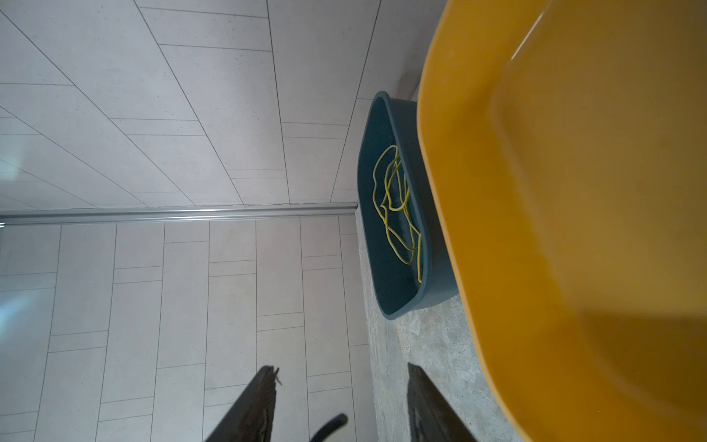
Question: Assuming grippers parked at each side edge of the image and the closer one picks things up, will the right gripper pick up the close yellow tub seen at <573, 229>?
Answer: yes

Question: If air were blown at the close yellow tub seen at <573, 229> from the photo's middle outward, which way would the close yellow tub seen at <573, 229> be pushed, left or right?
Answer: right

